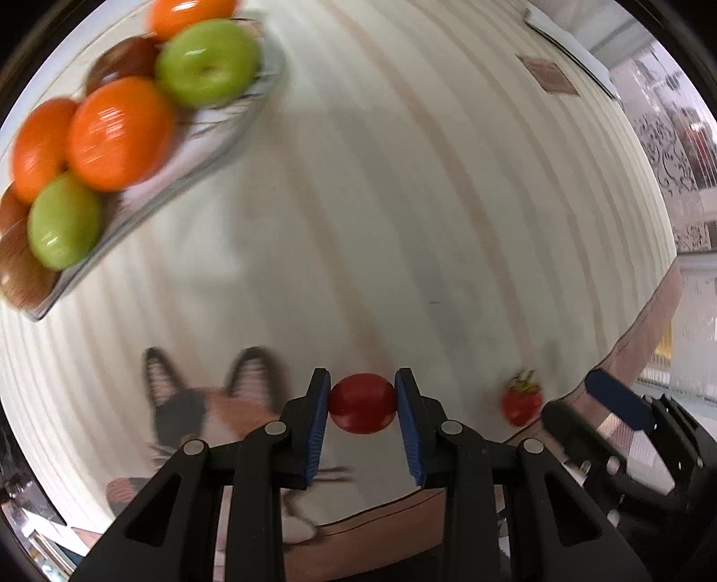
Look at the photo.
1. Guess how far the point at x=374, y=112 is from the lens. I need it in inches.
~5.3 in
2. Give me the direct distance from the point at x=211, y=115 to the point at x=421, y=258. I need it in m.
~0.150 m
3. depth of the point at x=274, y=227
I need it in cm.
~13.3 cm
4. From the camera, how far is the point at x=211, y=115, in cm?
~11.6 cm
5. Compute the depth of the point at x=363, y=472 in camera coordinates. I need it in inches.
~5.6 in
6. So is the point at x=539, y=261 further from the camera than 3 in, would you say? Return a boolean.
True
